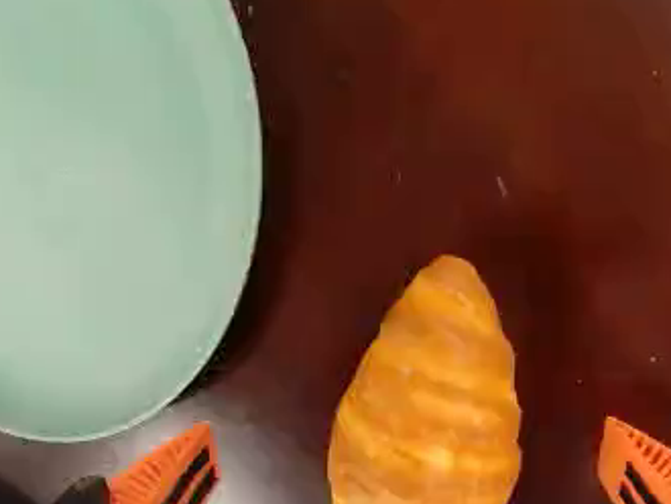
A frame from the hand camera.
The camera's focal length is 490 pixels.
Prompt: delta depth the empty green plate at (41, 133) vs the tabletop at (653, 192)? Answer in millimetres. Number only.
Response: 94

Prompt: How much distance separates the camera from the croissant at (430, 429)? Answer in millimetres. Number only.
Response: 144

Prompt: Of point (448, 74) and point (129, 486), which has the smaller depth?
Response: point (129, 486)

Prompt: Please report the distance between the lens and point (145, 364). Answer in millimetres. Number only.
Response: 228

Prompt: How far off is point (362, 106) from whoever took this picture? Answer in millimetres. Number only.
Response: 195

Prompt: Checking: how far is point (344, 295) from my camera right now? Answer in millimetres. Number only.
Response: 200

